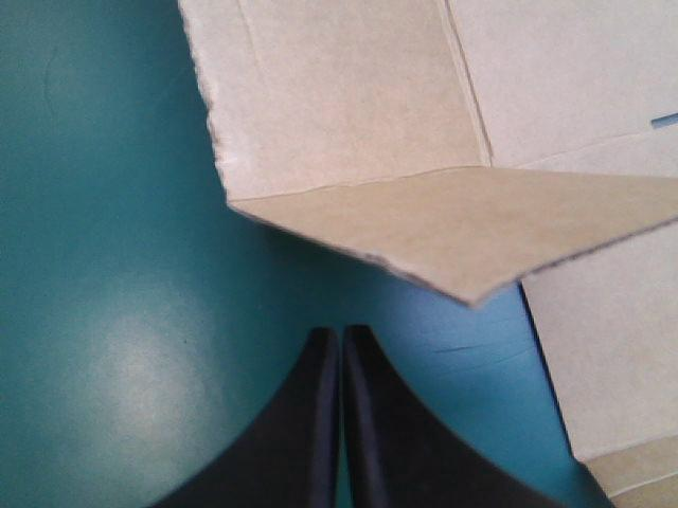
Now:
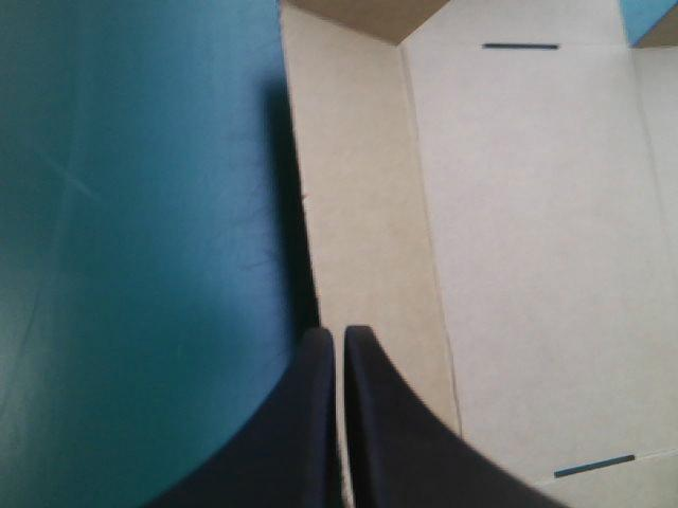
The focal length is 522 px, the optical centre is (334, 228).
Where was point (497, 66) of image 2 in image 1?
out of view
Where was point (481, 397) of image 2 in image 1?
[529, 54]
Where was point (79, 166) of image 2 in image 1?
out of view
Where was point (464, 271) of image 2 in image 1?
out of view
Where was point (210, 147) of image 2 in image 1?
out of view
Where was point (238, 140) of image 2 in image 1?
out of view
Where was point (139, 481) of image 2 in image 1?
[25, 265]
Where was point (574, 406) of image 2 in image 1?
out of view
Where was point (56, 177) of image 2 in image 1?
out of view
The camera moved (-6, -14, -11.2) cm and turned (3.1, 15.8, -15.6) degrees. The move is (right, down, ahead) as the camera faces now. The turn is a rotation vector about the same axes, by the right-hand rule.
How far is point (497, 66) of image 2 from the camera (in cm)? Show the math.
In image 1: out of view, so can't triangulate
Depth ≈ 34.8 cm
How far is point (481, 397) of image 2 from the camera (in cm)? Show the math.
In image 1: (529, 54)
Lens distortion: small
Without the rotation = (529, 54) rotated by (-3.1, -15.8, 15.6) degrees = (409, 131)
Shift in y = 131 - 397 = -266 px
Pixels from centre = 131 - 228 = -97 px
Depth = (focal length × move down - pixels from centre × move ahead) / shift = (522 × (-14) - (-97) × (-11.2)) / (-266) = (-7308 - 1086.4) / (-266) = -8394.4 / (-266) = 31.6 cm
